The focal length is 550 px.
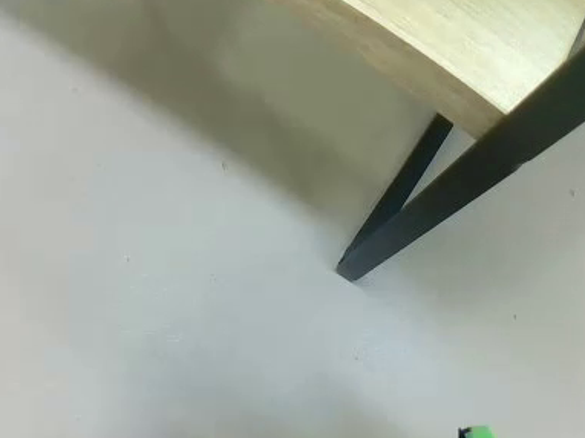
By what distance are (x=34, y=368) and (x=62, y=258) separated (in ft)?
0.177

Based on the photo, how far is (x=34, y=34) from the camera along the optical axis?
0.277 metres

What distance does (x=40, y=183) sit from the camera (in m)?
0.255

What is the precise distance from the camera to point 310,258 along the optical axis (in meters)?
0.262

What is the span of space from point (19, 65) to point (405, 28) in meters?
0.240

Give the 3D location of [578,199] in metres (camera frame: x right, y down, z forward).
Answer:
(0.166, -0.015, 0.292)

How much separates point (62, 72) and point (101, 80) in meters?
0.024

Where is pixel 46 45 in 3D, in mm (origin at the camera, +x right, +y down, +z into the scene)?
(-135, -100, 276)

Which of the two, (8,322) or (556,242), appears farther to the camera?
(556,242)

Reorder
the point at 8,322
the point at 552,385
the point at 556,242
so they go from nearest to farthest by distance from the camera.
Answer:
the point at 8,322
the point at 552,385
the point at 556,242

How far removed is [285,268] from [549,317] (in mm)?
144

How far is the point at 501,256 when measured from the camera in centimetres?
27.5

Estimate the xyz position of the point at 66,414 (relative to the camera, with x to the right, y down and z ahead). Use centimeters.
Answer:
(-10.5, 8.8, 22.7)

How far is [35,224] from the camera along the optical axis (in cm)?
24.9

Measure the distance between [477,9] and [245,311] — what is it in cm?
17.5

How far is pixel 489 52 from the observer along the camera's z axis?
112mm

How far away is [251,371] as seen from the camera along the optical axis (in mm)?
244

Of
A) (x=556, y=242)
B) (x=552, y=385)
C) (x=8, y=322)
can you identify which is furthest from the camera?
(x=556, y=242)

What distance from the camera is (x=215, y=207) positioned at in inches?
10.33

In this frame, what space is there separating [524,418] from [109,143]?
25.4 cm

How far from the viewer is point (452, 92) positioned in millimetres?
116

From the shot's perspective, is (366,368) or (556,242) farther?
(556,242)
